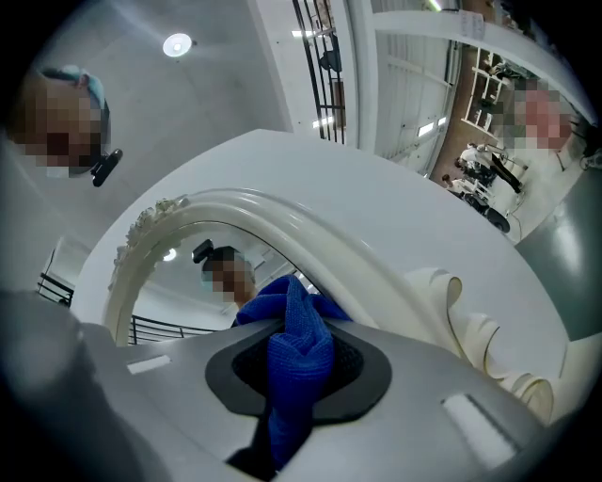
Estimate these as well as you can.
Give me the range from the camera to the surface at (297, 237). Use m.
0.13 m.
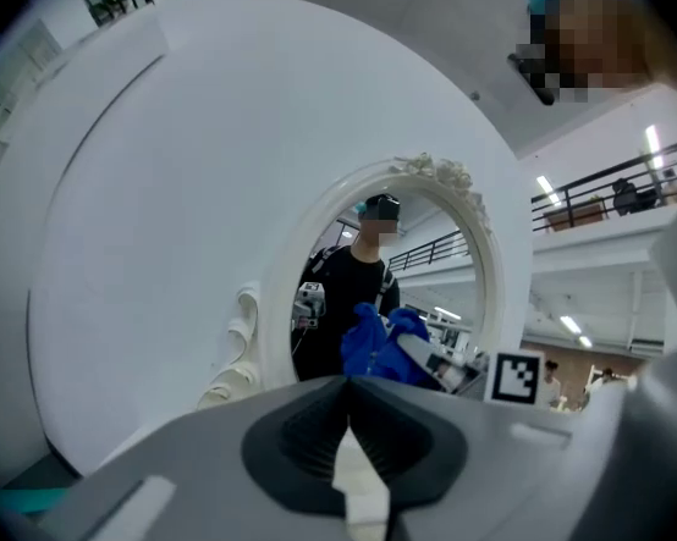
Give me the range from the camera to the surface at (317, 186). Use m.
0.32 m.
